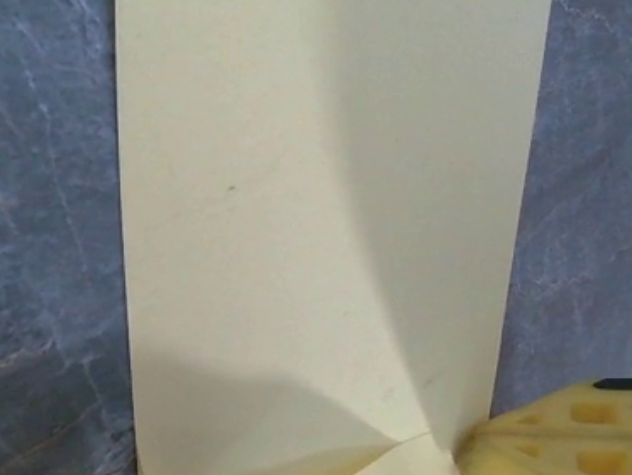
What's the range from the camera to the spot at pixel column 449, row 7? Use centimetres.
13.5 centimetres
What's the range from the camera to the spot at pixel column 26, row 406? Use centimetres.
7.8 centimetres
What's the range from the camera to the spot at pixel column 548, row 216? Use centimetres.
17.8 centimetres
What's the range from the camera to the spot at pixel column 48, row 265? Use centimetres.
7.9 centimetres
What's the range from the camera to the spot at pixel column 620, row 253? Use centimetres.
21.9 centimetres
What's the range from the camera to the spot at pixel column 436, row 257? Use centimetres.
14.2 centimetres
